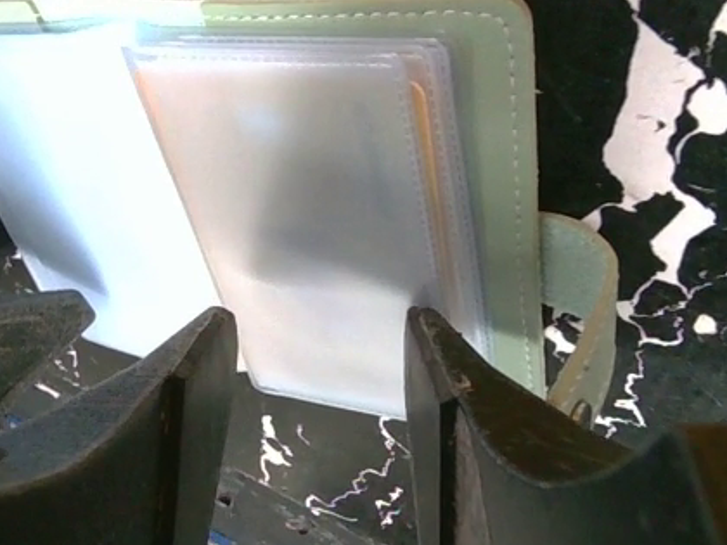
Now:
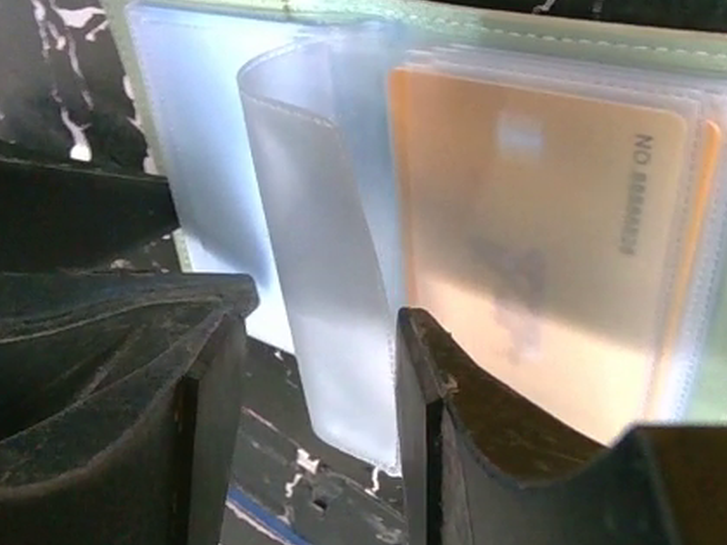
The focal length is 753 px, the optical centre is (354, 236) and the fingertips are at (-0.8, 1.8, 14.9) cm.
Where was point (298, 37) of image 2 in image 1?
[58, 44]
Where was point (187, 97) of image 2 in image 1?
out of view
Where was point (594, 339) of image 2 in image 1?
[387, 307]
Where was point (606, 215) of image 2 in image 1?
[358, 186]
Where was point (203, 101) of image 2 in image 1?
out of view
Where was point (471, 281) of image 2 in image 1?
[266, 266]
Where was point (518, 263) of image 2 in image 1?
[299, 244]
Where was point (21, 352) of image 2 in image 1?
out of view
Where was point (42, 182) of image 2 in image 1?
out of view
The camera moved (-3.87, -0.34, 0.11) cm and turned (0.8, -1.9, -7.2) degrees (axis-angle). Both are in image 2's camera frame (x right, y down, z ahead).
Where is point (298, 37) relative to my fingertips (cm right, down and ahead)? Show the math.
In image 1: (58, 44)
Lens distortion: small
With the camera's turn undone = (58, 44) rotated by (-0.8, 1.9, 7.2) degrees = (113, 24)
Disparity in x = 113 - 298 = -185 px
Pixels from centre = 113 - 354 = -241 px
Depth = (focal length * move right - pixels from centre * move ahead) / disparity = (753 * (-3.87) - (-241) * 0.11) / (-185) = (-2914.11 - (-26.51)) / (-185) = -2887.6 / (-185) = 15.6 cm
Right of the camera = (x - centre x) * depth / focal length = (298 - 354) * 15.6 / 753 = -1.2 cm
Down from the camera = (y - centre y) * depth / focal length = (37 - 236) * 15.6 / 753 = -4.1 cm
From the fingertips = (right, down, depth) - fingertips = (-1.2, -4.1, 15.6) - (-0.8, 1.8, 14.9) = (-0.4, -5.9, 0.7) cm
Between the fingers? no
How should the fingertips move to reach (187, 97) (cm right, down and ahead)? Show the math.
In image 1: out of view, so can't triangulate
Estimated depth ≈ 17.8 cm
Right of the camera = (x - centre x) * depth / focal length = (187 - 354) * 17.8 / 753 = -3.9 cm
Down from the camera = (y - centre y) * depth / focal length = (97 - 236) * 17.8 / 753 = -3.3 cm
From the fingertips = (right, down, depth) - fingertips = (-3.9, -3.3, 17.8) - (-0.8, 1.8, 14.9) = (-3.1, -5.1, 2.9) cm
Between the fingers? no
